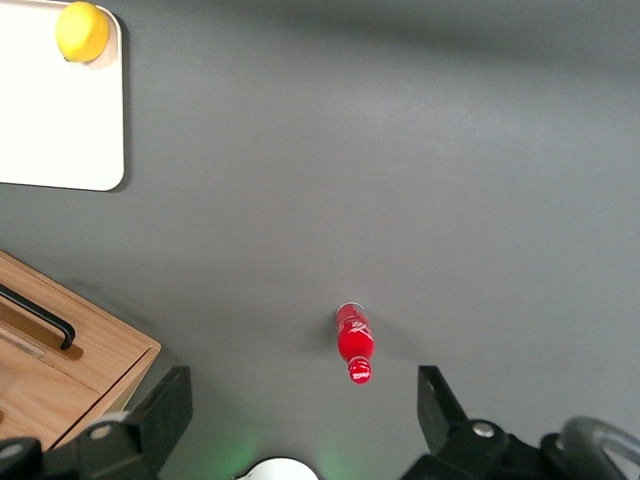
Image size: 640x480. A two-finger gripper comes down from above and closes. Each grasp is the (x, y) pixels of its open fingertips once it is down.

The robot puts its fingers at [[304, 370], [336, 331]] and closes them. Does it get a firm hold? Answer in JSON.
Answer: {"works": false, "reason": "misses"}

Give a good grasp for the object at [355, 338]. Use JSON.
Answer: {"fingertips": [[337, 370], [379, 371]]}

